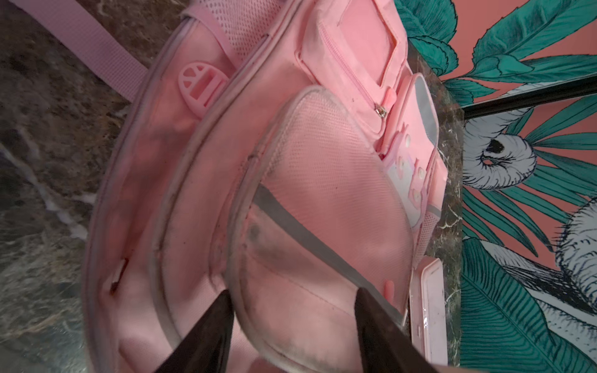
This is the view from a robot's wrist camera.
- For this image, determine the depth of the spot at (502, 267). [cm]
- ~56.4 centimetres
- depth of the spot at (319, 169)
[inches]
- ~5.7 inches
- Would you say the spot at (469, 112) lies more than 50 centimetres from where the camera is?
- yes
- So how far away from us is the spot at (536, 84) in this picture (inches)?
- ~21.4 inches
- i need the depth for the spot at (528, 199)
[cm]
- ~54.9 centimetres
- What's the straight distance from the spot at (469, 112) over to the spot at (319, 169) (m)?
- ~0.781 metres
